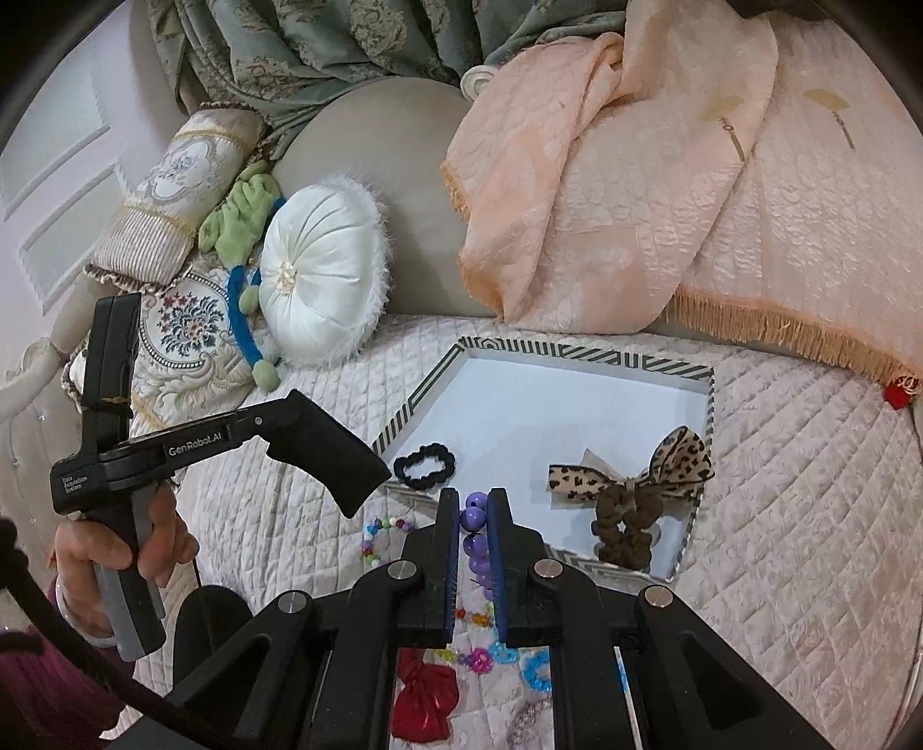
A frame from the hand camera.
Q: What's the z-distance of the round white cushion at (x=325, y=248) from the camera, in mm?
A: About 545 mm from the camera.
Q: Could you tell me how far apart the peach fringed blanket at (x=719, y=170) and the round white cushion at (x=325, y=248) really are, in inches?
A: Roughly 23 in.
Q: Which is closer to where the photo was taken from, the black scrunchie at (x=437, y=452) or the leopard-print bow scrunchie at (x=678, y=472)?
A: The leopard-print bow scrunchie is in front.
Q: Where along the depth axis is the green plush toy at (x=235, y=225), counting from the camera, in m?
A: Roughly 0.70 m from the viewpoint.
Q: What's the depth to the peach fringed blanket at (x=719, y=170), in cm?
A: Estimated at 23 cm.
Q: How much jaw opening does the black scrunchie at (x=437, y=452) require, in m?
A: I'd estimate 0.07 m.
